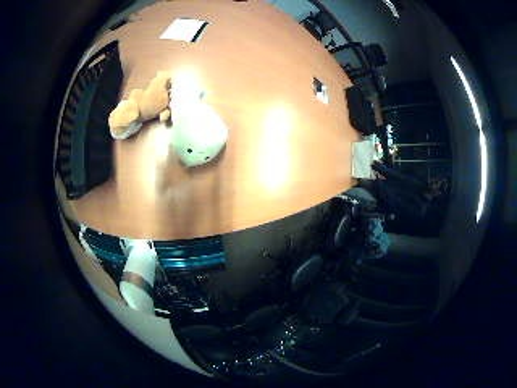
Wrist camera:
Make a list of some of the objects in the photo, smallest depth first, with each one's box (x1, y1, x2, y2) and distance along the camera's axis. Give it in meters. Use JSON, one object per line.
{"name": "small white card", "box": [313, 78, 328, 103], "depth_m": 0.674}
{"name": "office chair", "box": [346, 86, 376, 136], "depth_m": 0.851}

